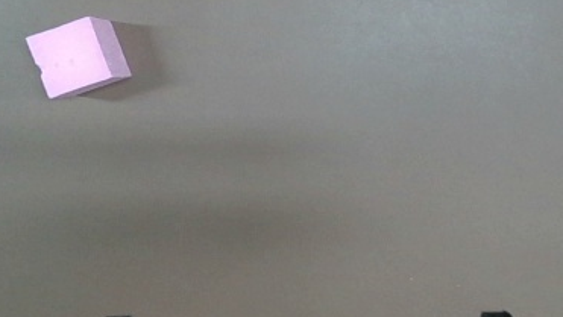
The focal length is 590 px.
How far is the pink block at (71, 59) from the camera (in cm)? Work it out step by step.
Actual span: about 7.3 cm
Opposite edges: (41, 70), (118, 43)
Span in pixels = sqrt((118 - 41)^2 + (70 - 43)^2) = 82 px
Distance = focal length * actual span / span in pixels = 590 * 7.3 / 82 = 52.5 cm
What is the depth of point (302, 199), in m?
0.612
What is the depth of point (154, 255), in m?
0.611
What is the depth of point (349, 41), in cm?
60.0
